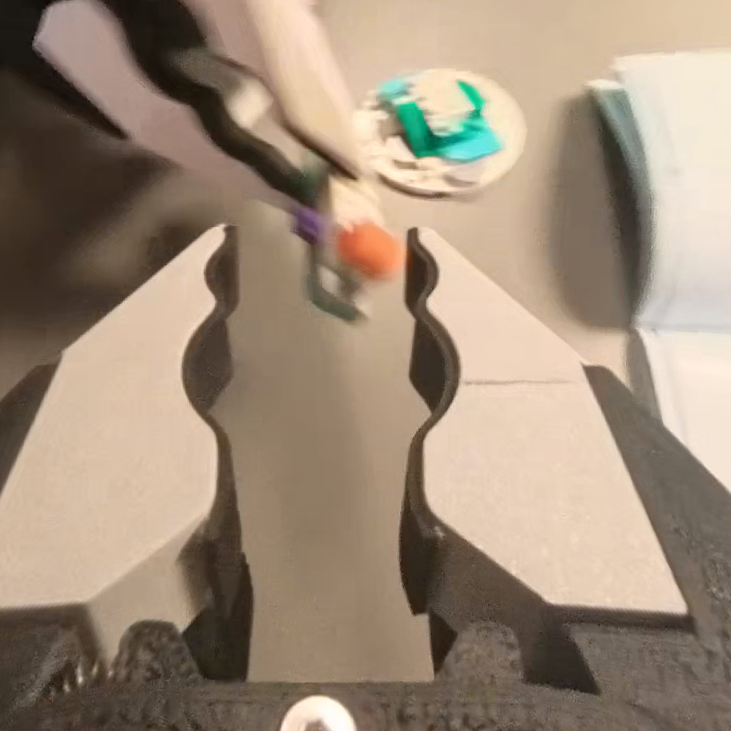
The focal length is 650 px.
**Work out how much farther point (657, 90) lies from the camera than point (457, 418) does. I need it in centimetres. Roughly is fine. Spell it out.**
Fourteen centimetres.

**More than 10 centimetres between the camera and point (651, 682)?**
No.

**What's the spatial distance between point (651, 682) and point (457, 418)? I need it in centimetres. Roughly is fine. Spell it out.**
Three centimetres.

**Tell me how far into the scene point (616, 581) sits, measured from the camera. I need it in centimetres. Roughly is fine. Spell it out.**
Seven centimetres.

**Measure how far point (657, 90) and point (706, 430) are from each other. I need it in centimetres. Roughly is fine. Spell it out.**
Twelve centimetres.

